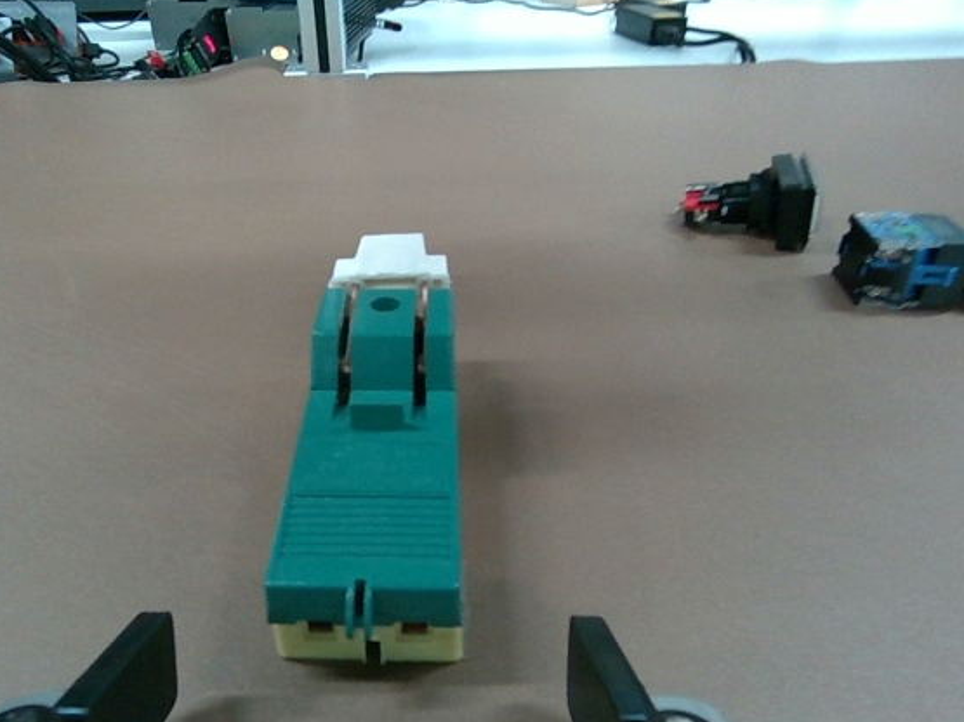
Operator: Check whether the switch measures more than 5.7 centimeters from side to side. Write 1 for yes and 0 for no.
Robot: 0
